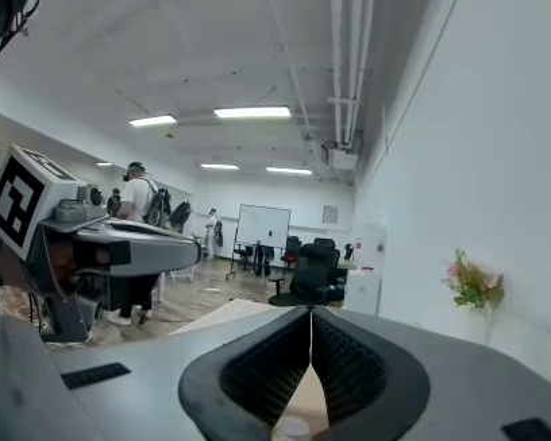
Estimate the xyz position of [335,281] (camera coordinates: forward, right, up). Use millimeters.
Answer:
(2818, 848, -897)

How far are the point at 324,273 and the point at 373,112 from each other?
2.517m

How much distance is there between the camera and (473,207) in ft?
1.558

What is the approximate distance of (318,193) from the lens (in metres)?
5.047

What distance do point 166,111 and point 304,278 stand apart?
15.768 ft

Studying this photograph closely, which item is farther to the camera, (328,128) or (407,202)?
(328,128)

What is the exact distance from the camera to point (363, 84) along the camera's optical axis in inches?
98.74

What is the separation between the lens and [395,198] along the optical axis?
149.5 cm

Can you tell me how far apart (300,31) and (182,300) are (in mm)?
3973

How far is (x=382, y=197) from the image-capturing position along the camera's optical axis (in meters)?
1.961

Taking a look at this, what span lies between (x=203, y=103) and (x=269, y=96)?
5.007ft

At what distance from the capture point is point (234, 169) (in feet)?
17.788

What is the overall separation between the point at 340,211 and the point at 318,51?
11.842 feet

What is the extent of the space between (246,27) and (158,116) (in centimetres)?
224.8

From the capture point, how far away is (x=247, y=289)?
12.826ft

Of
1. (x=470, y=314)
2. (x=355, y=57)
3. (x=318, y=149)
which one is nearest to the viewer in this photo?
(x=470, y=314)

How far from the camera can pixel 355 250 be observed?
1.854 metres

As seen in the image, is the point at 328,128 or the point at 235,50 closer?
the point at 235,50

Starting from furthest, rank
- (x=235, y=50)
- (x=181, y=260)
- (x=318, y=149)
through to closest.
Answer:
(x=318, y=149), (x=235, y=50), (x=181, y=260)

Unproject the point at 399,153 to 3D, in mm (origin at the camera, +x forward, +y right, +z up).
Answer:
(1431, 1014, 563)

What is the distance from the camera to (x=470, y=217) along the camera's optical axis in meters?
0.489

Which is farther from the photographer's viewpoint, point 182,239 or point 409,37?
point 409,37

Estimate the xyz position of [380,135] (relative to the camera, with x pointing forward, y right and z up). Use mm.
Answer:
(2311, 1357, 1132)
